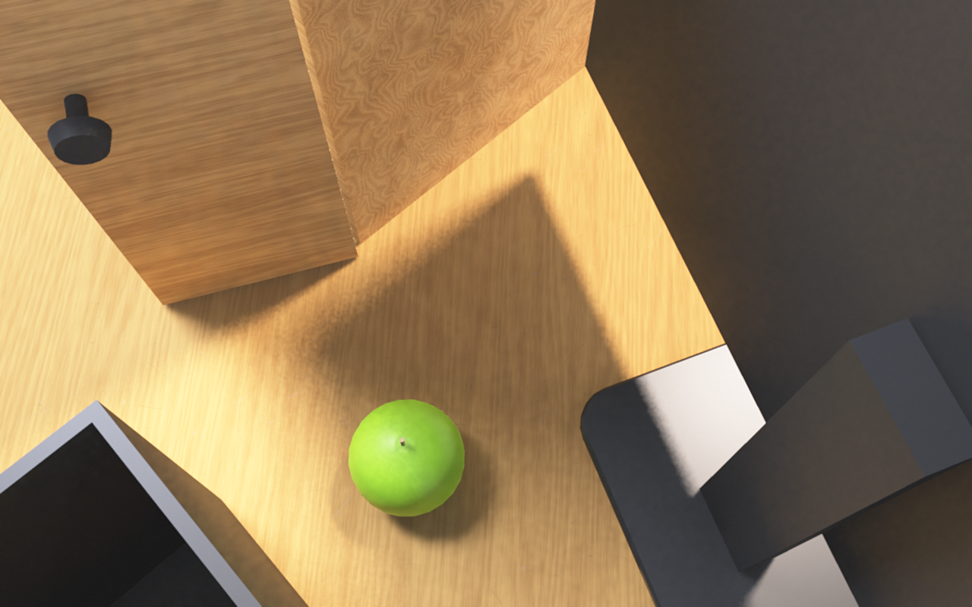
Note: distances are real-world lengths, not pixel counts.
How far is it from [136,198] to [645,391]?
335 millimetres

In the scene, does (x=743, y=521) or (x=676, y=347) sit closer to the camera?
(x=743, y=521)

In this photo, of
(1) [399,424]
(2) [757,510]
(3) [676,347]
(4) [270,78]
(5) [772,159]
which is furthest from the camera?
(3) [676,347]

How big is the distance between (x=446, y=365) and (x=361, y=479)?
0.366 ft

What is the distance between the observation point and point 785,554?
23.64 inches

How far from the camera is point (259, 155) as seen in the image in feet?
1.763

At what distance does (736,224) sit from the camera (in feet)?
1.615

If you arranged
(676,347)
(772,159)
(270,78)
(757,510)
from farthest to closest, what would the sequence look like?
(676,347), (757,510), (270,78), (772,159)

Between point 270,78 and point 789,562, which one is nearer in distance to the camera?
point 270,78

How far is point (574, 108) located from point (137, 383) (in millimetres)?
368

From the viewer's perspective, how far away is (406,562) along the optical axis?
1.991 ft

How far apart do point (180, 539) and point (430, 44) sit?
0.333m

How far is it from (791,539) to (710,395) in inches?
6.22

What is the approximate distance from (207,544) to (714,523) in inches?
13.13

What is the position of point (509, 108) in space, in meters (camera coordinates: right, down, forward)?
(0.017, -0.141, 0.706)

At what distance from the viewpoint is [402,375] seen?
65.3 centimetres

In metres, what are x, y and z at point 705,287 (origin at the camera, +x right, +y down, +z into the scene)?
(0.126, -0.009, 0.563)

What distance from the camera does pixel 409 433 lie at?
1.876ft

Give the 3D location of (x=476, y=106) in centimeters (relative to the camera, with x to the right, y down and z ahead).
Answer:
(-0.6, -13.4, 66.4)

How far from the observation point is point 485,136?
2.329 feet

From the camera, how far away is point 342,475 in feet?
2.058

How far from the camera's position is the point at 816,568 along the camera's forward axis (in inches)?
23.51

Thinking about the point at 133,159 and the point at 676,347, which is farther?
the point at 676,347
